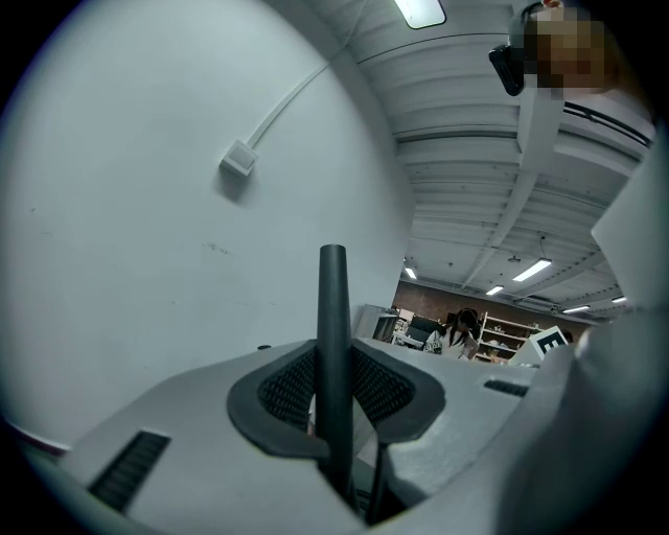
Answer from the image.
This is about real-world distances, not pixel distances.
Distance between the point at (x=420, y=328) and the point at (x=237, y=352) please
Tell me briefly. Looks like 379.3 centimeters.
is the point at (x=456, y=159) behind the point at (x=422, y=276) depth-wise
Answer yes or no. no
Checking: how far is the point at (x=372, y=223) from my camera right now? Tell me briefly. Estimated at 115.3 centimeters.
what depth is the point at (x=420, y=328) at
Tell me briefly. Estimated at 324.8 centimeters.
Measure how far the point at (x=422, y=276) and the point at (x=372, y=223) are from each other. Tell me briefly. It comes to 545.8 centimeters.
